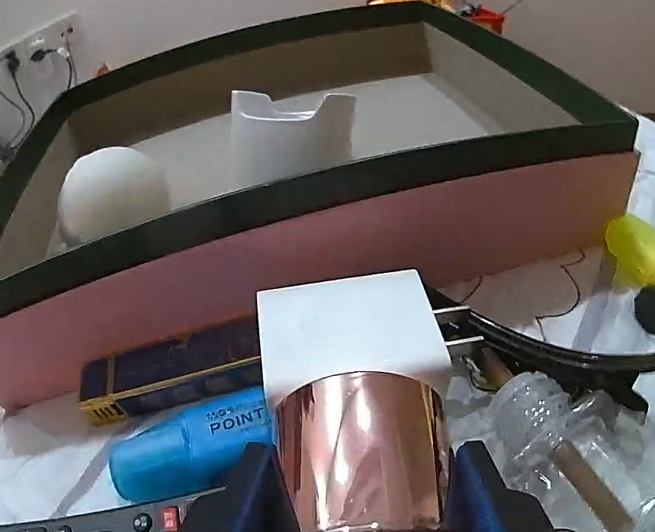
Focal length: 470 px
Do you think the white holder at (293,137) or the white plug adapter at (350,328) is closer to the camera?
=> the white plug adapter
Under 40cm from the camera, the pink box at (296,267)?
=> yes
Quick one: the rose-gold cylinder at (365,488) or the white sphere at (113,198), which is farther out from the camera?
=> the white sphere
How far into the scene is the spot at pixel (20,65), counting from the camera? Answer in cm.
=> approx. 98.1cm
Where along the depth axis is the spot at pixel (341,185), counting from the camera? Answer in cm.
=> approx. 14.1cm
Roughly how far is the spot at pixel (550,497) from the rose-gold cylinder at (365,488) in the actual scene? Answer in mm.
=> approx. 54mm
